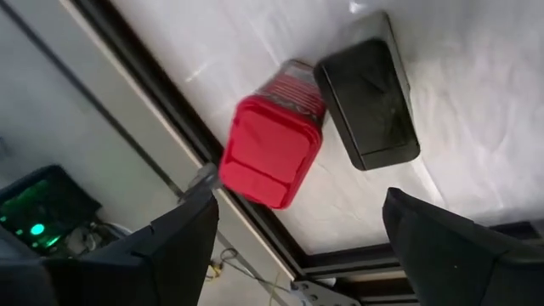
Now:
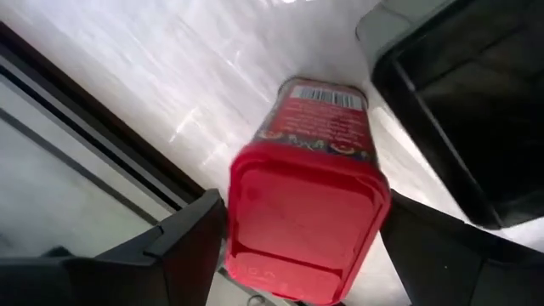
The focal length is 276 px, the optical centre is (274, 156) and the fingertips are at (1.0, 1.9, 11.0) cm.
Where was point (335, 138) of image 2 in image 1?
[301, 103]
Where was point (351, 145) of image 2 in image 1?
[309, 110]
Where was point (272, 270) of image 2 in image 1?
[247, 177]
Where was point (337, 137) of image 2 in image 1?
[302, 103]
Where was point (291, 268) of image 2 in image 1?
[258, 177]
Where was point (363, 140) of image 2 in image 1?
[318, 110]
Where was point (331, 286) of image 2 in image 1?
[280, 195]
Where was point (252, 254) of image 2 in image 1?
[237, 164]
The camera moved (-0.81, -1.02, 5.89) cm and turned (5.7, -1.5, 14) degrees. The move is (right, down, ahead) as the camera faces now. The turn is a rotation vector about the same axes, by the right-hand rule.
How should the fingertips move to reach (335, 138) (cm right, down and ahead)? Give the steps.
In image 1: (301, 103)
Lens distortion: small
Corrected for the turn = (301, 103) rotated by (-5.7, 1.5, -14) degrees = (298, 125)
Parallax in x = 298 - 335 = -37 px
Pixels from centre = 298 - 274 = 24 px
Depth = (focal length * move right - pixels from centre * move ahead) / parallax = (276 * (-0.81) - 24 * 5.89) / (-37) = (-223.56 - 141.36) / (-37) = -364.92 / (-37) = 9.9 cm
Right of the camera = (x - centre x) * depth / focal length = (335 - 274) * 9.9 / 276 = 2.2 cm
Down from the camera = (y - centre y) * depth / focal length = (138 - 156) * 9.9 / 276 = -0.6 cm
Offset = (right, down, depth) - fingertips = (2.2, -0.6, 9.9) - (1.0, 1.9, 11.0) = (1.2, -2.5, -1.1) cm
Between the fingers? no
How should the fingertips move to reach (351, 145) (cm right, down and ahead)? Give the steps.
In image 1: (309, 110)
Lens distortion: small
Corrected for the turn = (309, 110) rotated by (-5.7, 1.5, -14) degrees = (307, 130)
Parallax in x = 307 - 351 = -44 px
Pixels from centre = 307 - 274 = 33 px
Depth = (focal length * move right - pixels from centre * move ahead) / parallax = (276 * (-0.81) - 33 * 5.89) / (-44) = (-223.56 - 194.37) / (-44) = -417.93 / (-44) = 9.5 cm
Right of the camera = (x - centre x) * depth / focal length = (351 - 274) * 9.5 / 276 = 2.7 cm
Down from the camera = (y - centre y) * depth / focal length = (145 - 156) * 9.5 / 276 = -0.4 cm
Offset = (right, down, depth) - fingertips = (2.7, -0.4, 9.5) - (1.0, 1.9, 11.0) = (1.7, -2.3, -1.5) cm
Between the fingers? no
